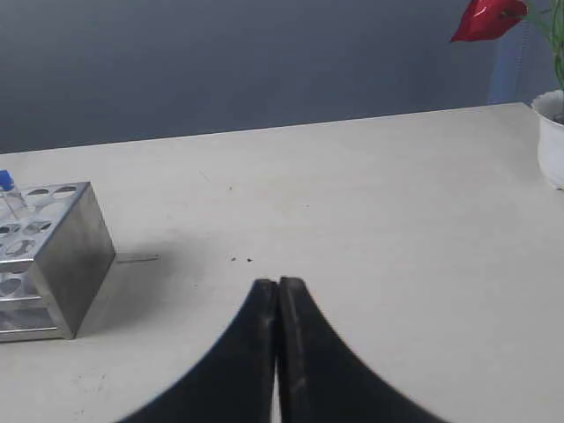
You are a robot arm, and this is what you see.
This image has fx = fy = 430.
Locate the white pot with one point.
552,136
Tell me whether pixel 483,208 is closer to the camera than the red flower. Write 1 for yes and 0 for no.
1
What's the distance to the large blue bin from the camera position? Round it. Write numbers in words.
Not in this picture
